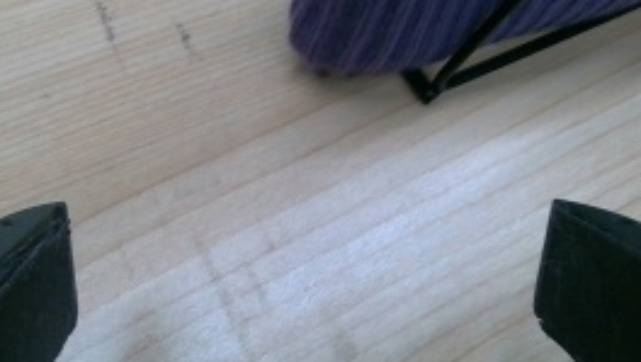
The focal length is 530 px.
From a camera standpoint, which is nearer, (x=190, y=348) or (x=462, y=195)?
(x=190, y=348)

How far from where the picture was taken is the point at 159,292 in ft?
0.424

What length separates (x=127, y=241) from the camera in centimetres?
13.3

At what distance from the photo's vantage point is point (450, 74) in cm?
15.2

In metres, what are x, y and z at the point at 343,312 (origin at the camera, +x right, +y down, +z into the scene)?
(0.005, 0.033, 0.132)

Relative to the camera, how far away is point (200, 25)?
16.4 cm

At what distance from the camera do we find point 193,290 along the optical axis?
0.427 ft

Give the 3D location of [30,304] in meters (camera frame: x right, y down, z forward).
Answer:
(-0.042, 0.018, 0.071)

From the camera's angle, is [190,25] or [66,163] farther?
[190,25]

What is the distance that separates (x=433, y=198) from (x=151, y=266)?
0.253 feet

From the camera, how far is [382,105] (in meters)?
0.158

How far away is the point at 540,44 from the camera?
0.172m

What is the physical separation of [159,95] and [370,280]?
8.0 centimetres

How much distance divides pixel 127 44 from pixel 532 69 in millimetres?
124

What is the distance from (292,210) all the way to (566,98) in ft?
0.290

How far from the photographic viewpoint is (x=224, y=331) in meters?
0.127

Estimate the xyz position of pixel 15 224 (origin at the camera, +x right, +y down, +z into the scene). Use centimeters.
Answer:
(-4.7, 0.7, 7.5)

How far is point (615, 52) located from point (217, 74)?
0.121m

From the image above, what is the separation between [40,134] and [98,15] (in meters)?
0.045

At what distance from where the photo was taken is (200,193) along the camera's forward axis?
0.141 metres

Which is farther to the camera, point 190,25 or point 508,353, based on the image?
point 190,25
